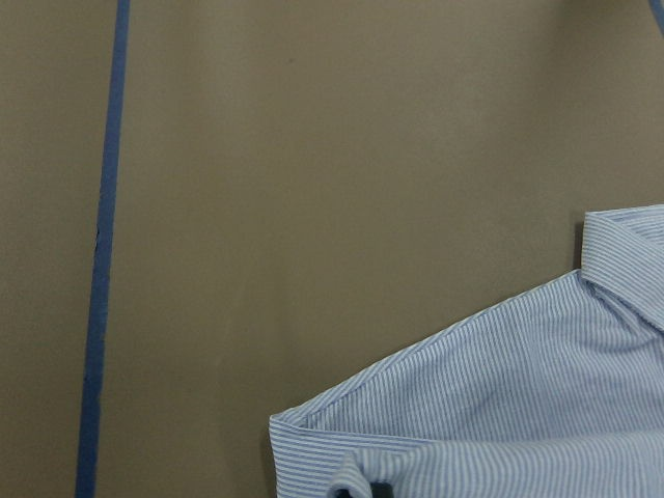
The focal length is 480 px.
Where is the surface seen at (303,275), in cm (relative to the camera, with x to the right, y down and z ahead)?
(-1.7, 1.4, 27.8)

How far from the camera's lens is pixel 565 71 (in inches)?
13.26

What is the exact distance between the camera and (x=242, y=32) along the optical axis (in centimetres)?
34.7

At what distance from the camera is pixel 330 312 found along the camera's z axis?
0.886 feet

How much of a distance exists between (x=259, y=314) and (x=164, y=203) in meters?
0.093

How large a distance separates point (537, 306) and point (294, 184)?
15.9 cm

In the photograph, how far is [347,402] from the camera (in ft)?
0.819

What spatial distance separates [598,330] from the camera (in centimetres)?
26.3

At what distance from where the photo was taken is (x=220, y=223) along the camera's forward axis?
0.290 meters

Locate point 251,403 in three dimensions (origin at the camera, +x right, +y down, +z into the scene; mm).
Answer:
(-42, 79, 252)

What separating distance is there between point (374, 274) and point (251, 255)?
0.072 metres

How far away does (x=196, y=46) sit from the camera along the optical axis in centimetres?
34.2

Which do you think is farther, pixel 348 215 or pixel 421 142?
pixel 421 142

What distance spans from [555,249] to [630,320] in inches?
2.14

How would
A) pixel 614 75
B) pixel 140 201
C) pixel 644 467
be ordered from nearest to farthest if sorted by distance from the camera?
1. pixel 644 467
2. pixel 140 201
3. pixel 614 75

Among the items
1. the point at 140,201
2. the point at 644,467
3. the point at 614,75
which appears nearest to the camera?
the point at 644,467

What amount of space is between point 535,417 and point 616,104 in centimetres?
22.0

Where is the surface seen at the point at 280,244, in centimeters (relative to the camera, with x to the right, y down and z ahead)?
(-3.1, -0.4, 28.6)

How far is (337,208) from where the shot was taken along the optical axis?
0.295m

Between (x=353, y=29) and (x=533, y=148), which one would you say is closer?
(x=533, y=148)

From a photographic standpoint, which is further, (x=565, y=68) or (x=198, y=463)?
(x=565, y=68)

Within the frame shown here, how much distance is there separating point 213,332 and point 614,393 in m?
0.216

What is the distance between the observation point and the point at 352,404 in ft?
0.817
